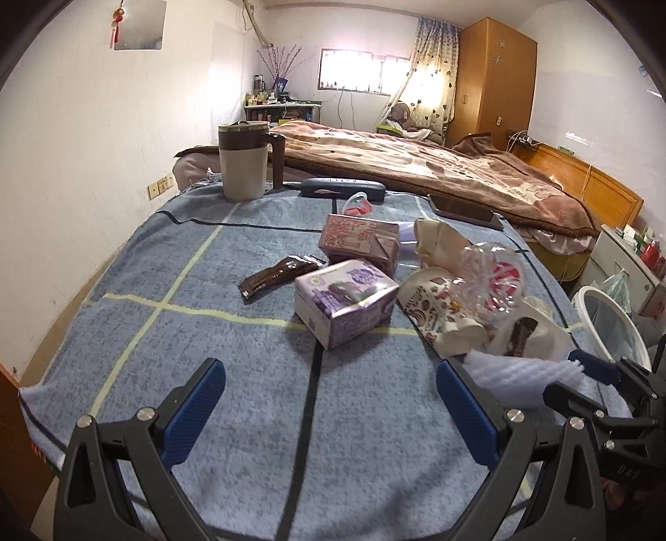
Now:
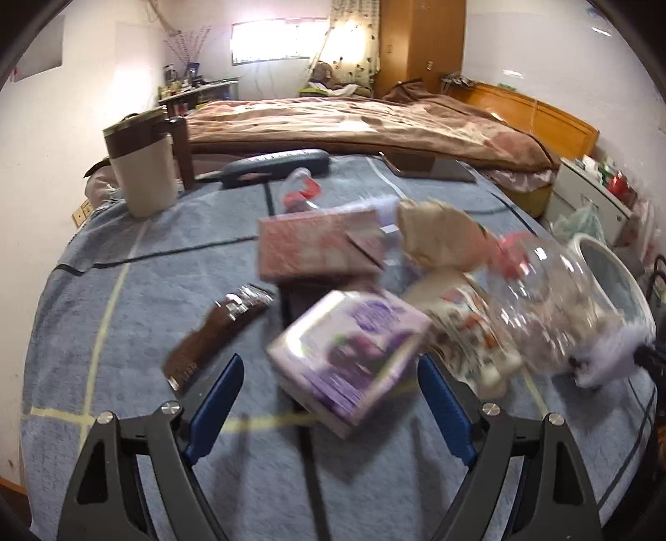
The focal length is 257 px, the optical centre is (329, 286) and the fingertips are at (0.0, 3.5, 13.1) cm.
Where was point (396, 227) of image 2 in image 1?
[415, 239]
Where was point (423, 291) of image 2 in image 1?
[420, 277]
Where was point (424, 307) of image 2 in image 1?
[418, 284]
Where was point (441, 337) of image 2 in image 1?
[425, 304]
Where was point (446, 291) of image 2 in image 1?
[435, 277]
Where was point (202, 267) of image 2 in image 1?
[279, 240]
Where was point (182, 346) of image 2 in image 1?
[256, 275]
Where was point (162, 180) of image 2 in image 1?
[257, 178]
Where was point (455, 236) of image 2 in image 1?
[447, 241]
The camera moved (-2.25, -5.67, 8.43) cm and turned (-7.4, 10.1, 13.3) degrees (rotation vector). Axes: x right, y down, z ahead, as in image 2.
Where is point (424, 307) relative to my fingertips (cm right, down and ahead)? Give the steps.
Match in image 1: (418, 284)
Lens distortion: small
Without the rotation = (418, 284) rotated by (7.4, -10.1, -13.3) degrees = (364, 237)
Shift in y = 237 - 307 = -70 px
Pixels from centre = 237 - 286 = -49 px
Depth = (focal length * move down - pixels from centre * move ahead) / shift = (257 * (-5.67) - (-49) * 8.43) / (-70) = (-1457.19 - (-413.07)) / (-70) = -1044.12 / (-70) = 14.9 cm
Right of the camera ~ 5.8 cm
Down from the camera ~ 1.2 cm
Offset = (right, down, depth) - fingertips = (5.8, 1.2, 14.9) - (0.0, 3.5, 13.1) = (5.8, -2.3, 1.8) cm
Between the fingers? no
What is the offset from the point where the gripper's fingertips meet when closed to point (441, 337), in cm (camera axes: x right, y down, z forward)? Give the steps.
Match in image 1: (425, 304)
Lens distortion: small
Without the rotation = (425, 304) rotated by (7.4, -10.1, -13.3) degrees = (374, 254)
Shift in y = 254 - 337 = -83 px
Pixels from centre = 254 - 286 = -32 px
Depth = (focal length * move down - pixels from centre * move ahead) / shift = (257 * (-5.67) - (-32) * 8.43) / (-83) = (-1457.19 - (-269.76)) / (-83) = -1187.43 / (-83) = 14.3 cm
Right of the camera ~ 6.8 cm
Down from the camera ~ 3.1 cm
Offset = (right, down, depth) - fingertips = (6.8, 3.1, 14.3) - (0.0, 3.5, 13.1) = (6.8, -0.4, 1.2) cm
Between the fingers? no
